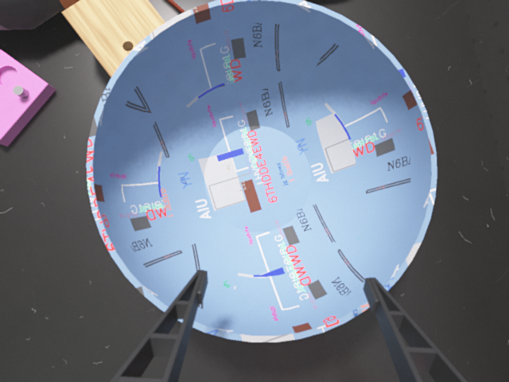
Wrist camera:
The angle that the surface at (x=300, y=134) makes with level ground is 33°.
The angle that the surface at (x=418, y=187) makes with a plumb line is 4°.
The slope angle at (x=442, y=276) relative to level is 0°.
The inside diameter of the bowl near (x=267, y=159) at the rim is 215 mm.
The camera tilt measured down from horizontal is 84°.
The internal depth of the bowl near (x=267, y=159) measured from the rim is 88 mm.
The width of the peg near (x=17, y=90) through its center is 9 mm.
